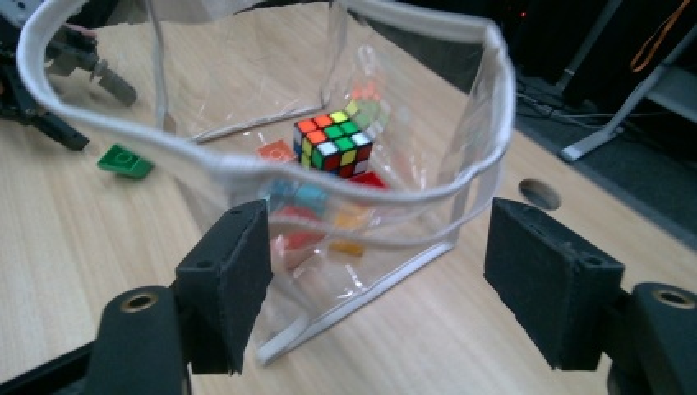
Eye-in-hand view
Question: camera to pixel (594, 160) distance pls
Options: 160.3 centimeters | 93.1 centimeters
Answer: 160.3 centimeters

Question: What's the distance from my viewpoint to pixel (355, 145)?
Options: 33.2 centimeters | 119.6 centimeters | 63.0 centimeters
Answer: 33.2 centimeters

Question: Which is more close to camera, pixel (648, 130) or pixel (319, 127)?
Options: pixel (319, 127) | pixel (648, 130)
Answer: pixel (319, 127)

Question: Please compute the straight-line distance between pixel (671, 196) and pixel (559, 331).
Options: 196.4 centimeters | 48.0 centimeters | 97.1 centimeters
Answer: 196.4 centimeters

Question: Which is farther from the spot the photo was taken from, pixel (559, 331) or pixel (671, 196)?
Options: pixel (671, 196) | pixel (559, 331)
Answer: pixel (671, 196)

Question: Report the point-to-point distance between pixel (355, 145) and pixel (648, 130).
Options: 109.8 centimeters | 204.9 centimeters
Answer: 204.9 centimeters

Question: How far does the camera sit from pixel (610, 198)?
Options: 10.5 centimeters | 43.0 centimeters | 21.3 centimeters
Answer: 43.0 centimeters

